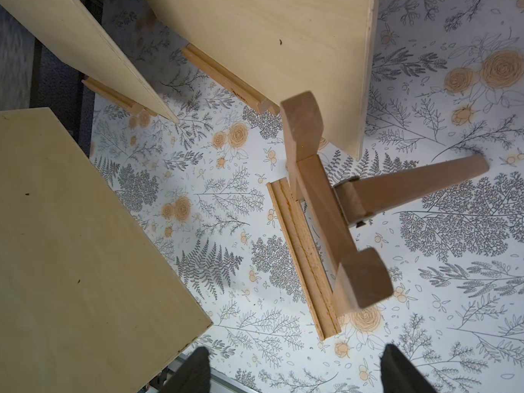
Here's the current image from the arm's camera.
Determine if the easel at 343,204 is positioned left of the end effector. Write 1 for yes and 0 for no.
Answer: 0
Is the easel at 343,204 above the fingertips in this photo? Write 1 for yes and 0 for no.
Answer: 1.
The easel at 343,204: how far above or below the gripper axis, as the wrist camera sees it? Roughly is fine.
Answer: Roughly 3 centimetres up.
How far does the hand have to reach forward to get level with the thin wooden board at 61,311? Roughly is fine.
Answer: 14 centimetres in the pointing direction.
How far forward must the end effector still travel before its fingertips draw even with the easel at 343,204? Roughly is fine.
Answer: 7 centimetres ahead.
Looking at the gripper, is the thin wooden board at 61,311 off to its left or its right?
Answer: Looks like left.
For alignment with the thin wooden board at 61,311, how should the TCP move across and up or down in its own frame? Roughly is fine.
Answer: The gripper should go 26 centimetres left and 13 centimetres down.
